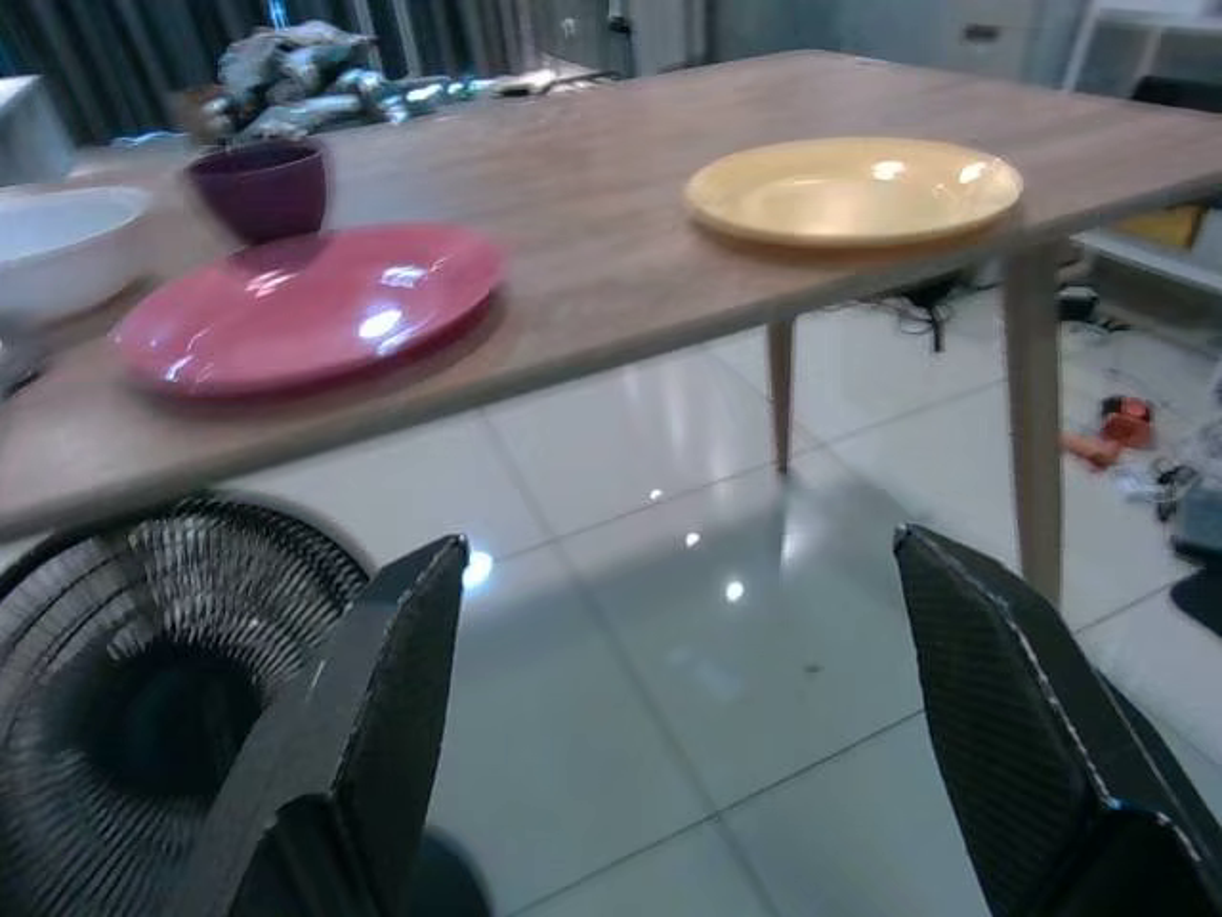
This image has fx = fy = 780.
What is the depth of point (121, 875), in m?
0.467
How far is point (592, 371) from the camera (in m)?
0.368
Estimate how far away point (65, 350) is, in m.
0.422
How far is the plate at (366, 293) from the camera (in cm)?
38.5
